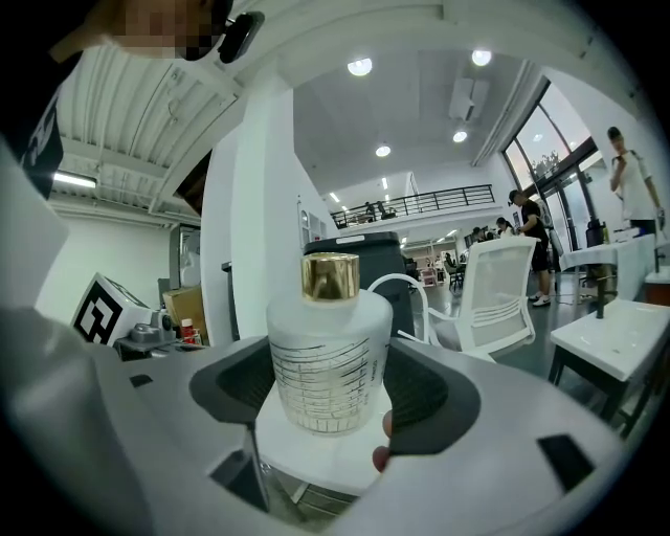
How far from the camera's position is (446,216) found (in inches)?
184.95

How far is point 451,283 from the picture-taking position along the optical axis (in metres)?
4.221

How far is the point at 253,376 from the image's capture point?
6.2cm

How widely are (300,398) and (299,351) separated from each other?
0.033 meters

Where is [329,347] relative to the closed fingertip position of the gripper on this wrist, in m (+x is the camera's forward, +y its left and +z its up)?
(-0.051, -0.005, 0.022)

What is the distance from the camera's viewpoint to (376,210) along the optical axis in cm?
593.3

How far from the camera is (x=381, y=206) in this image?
564.2 cm

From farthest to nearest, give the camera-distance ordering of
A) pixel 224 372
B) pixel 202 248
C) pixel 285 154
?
1. pixel 202 248
2. pixel 285 154
3. pixel 224 372

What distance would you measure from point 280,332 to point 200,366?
3.5cm

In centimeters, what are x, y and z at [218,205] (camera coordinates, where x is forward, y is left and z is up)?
(129.4, 112.3, 56.8)

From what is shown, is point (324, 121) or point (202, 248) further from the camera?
point (324, 121)

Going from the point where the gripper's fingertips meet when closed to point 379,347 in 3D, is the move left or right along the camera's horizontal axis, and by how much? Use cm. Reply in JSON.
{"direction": "right", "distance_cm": 2.7}

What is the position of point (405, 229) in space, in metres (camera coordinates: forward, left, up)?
(5.253, -2.562, 1.208)

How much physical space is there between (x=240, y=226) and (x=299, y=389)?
2.268 feet

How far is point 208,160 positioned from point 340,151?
4122 mm

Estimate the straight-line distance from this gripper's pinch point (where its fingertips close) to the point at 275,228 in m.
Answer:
0.583

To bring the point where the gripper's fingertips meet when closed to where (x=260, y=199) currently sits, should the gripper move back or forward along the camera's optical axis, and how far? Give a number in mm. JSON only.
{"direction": "forward", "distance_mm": 453}

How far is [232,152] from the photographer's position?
139.0 centimetres

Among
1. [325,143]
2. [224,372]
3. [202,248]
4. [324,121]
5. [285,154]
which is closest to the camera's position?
[224,372]

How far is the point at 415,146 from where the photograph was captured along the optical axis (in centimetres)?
412.9

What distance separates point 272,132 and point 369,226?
4928mm

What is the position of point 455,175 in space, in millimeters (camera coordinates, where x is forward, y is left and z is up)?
(4503, -4508, 3259)

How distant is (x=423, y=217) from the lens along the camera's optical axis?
16.213 ft

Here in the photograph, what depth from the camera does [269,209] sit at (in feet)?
1.915

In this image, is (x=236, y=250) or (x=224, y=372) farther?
(x=236, y=250)

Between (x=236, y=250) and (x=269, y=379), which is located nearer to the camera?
(x=269, y=379)

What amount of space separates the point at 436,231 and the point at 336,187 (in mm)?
4168
